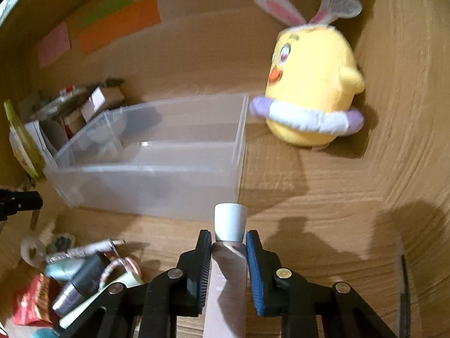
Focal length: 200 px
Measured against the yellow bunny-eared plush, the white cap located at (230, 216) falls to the left in the image.
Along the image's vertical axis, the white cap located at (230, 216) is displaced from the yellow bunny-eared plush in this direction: down.
